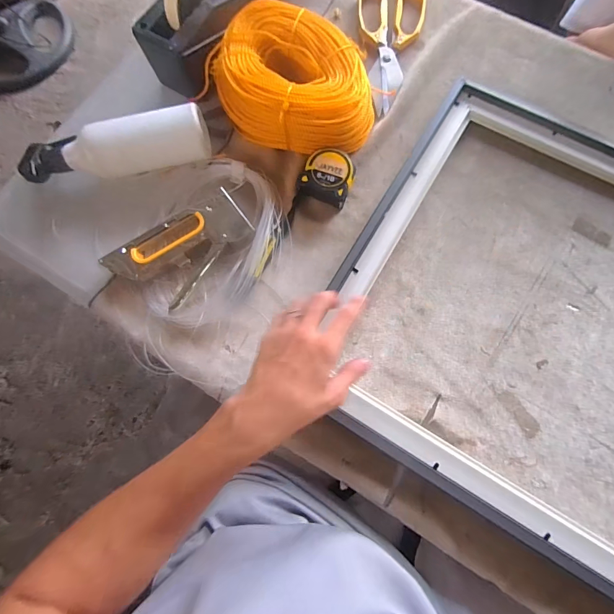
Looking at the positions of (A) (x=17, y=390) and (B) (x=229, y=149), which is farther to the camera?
(A) (x=17, y=390)

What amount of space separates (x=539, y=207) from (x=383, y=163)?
0.712ft

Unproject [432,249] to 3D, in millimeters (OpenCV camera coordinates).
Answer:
(166, -76, 455)

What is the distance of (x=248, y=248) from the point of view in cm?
45.8

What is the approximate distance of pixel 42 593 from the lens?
0.879ft

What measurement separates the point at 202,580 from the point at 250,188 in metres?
0.416

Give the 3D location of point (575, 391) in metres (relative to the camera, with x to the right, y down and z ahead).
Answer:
(0.312, 0.097, 0.402)

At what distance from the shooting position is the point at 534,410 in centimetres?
40.1

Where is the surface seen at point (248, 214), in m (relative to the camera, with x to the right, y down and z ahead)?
(-0.076, -0.124, 0.474)

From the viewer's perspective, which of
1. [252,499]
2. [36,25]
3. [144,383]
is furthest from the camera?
[36,25]

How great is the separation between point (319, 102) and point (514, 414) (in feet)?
1.410

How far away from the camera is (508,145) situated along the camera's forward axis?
475mm

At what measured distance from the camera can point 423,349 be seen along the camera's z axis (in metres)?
0.427

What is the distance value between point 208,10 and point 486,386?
588 millimetres

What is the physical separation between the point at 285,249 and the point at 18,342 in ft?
4.206

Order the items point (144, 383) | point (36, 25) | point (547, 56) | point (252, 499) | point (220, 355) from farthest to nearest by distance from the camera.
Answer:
point (36, 25) > point (144, 383) > point (547, 56) > point (220, 355) > point (252, 499)

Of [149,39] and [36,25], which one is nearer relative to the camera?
[149,39]

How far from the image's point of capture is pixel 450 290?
441 millimetres

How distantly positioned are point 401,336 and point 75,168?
478 mm

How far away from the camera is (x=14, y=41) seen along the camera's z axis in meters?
1.445

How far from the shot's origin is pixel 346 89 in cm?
42.5

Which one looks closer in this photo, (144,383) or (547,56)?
(547,56)

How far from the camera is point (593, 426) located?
1.290 ft
